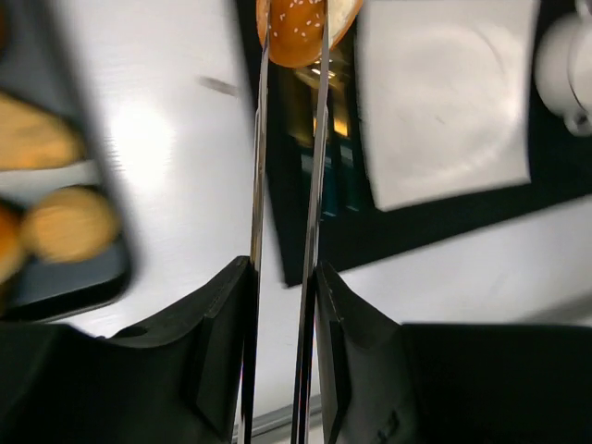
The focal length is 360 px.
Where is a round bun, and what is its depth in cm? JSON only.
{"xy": [11, 249], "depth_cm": 28.9}
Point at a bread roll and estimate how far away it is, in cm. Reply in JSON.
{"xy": [38, 141], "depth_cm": 28.4}
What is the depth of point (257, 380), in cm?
43.6
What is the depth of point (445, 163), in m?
0.42
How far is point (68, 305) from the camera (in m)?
0.34
